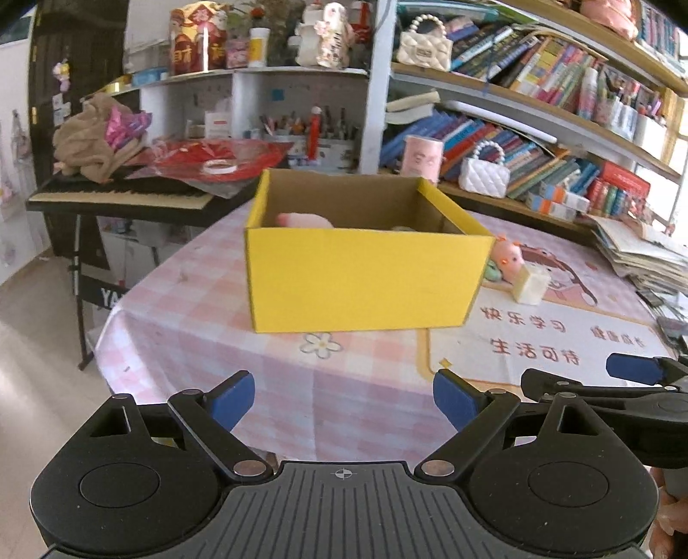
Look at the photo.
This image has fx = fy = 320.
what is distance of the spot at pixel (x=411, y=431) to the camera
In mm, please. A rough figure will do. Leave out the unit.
302
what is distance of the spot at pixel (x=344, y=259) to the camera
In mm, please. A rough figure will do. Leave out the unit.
281
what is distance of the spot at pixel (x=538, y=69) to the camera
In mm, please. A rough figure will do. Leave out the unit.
553
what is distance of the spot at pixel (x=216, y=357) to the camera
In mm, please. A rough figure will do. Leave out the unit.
313
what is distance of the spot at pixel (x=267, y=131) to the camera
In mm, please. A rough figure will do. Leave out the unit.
871
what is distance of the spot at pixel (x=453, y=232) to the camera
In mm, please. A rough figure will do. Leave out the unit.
369
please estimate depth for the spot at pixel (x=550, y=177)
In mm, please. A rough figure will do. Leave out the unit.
700
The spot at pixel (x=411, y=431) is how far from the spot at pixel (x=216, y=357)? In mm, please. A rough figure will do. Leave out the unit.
215
